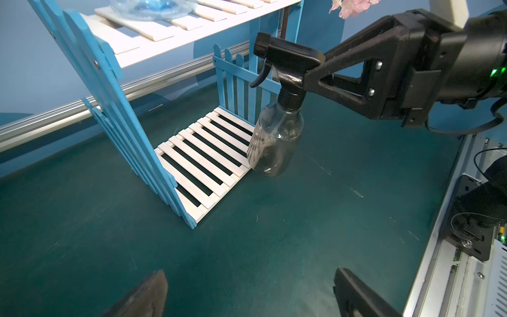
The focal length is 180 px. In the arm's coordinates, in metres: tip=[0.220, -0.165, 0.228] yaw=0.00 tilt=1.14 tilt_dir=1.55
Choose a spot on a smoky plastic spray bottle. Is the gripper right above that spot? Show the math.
Smoky plastic spray bottle: at (274, 142)
Going straight down, the gripper lands at: (245, 301)
Error right in the picture ≈ 0.035 m
Error up in the picture ≈ 0.151 m
Picture right, in the arm's axes = (cos(yaw), sin(yaw)) = (cos(0.00), sin(0.00)) = (1.000, 0.000)
Picture up, in the arm's axes = (-sin(yaw), cos(yaw)) = (0.000, 1.000)
Move = error right * picture right + error up * picture up = 0.035 * (1.000, 0.000) + 0.151 * (0.000, 1.000) = (0.035, 0.151) m
Target = tip + move = (0.220, -0.165) + (0.035, 0.151) = (0.255, -0.014) m
Distance to move = sqrt(0.035^2 + 0.151^2) = 0.155 m
Lined up (within 0.02 m)? 0.155 >= 0.02, so no
